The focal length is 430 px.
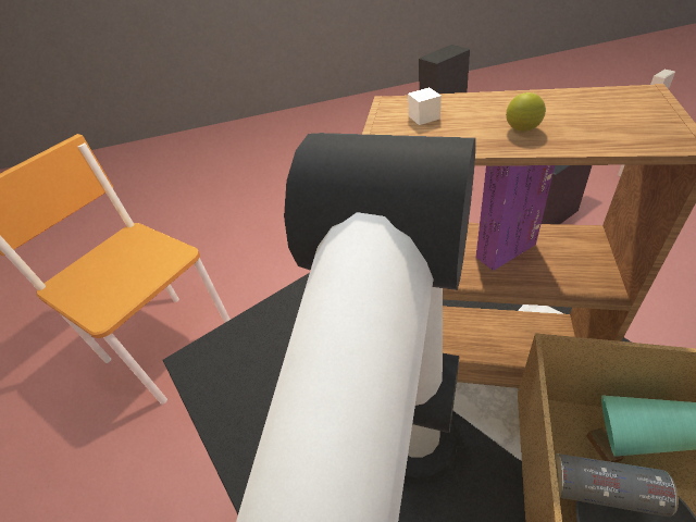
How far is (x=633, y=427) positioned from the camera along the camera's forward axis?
567mm

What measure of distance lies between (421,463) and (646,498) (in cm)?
27.9

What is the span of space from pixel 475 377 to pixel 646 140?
458mm

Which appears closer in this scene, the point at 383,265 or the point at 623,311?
the point at 383,265

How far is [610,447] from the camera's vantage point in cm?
62.5

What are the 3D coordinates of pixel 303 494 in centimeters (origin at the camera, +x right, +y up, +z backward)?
(-1.8, -9.7, -17.7)

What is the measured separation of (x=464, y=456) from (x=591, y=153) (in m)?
0.478

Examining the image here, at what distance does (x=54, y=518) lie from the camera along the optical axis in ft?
4.519

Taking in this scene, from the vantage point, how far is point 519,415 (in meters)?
0.689

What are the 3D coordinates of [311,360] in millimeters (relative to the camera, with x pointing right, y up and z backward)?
(-18, -48, -207)

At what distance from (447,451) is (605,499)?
202 millimetres

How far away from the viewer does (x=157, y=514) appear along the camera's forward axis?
134.6 centimetres

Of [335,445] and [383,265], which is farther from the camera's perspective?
[383,265]

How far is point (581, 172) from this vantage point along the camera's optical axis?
1.913 m

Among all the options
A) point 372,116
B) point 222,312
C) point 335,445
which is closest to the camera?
point 335,445

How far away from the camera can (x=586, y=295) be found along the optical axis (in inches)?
22.43

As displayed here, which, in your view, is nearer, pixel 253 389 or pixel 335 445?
pixel 335 445

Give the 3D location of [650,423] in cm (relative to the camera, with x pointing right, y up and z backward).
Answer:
(40.0, -21.5, -56.2)

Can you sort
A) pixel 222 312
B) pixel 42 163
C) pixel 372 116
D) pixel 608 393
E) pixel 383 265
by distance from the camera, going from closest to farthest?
pixel 383 265, pixel 372 116, pixel 608 393, pixel 42 163, pixel 222 312

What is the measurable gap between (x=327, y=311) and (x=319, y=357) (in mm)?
24

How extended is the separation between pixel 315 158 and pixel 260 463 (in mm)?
168

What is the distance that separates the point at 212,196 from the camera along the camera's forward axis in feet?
8.711

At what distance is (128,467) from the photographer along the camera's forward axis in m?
1.469
